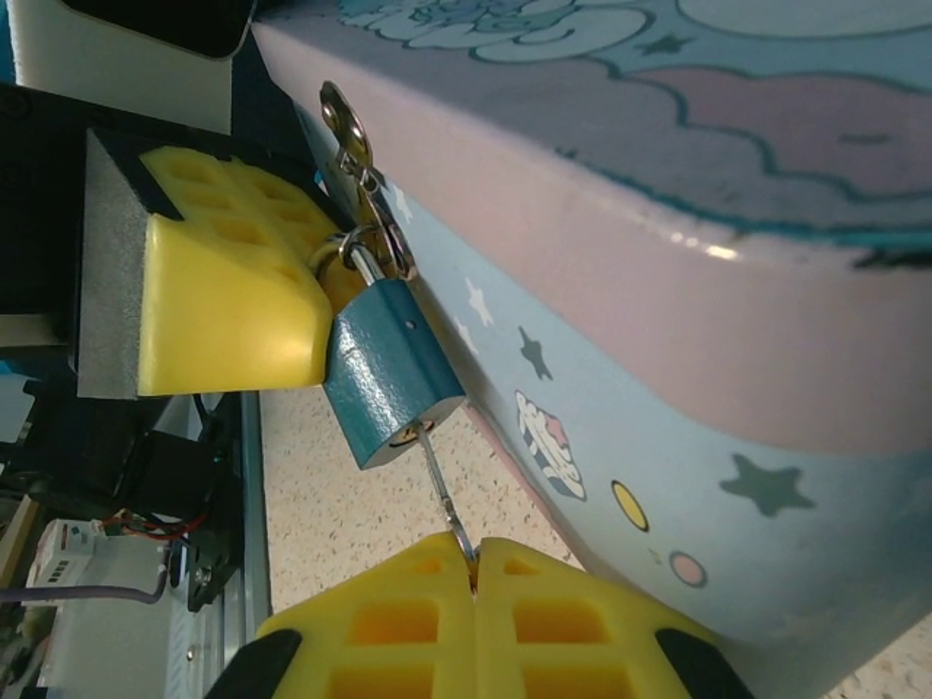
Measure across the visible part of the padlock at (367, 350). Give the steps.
Physical size ≈ 2.0 cm
Opposite edges: (328, 372), (425, 320)
Size in the image = √((425 − 328)² + (372 − 320)²) = 110 px
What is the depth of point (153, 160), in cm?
11.4
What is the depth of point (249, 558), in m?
0.39
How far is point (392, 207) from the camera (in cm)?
9.6
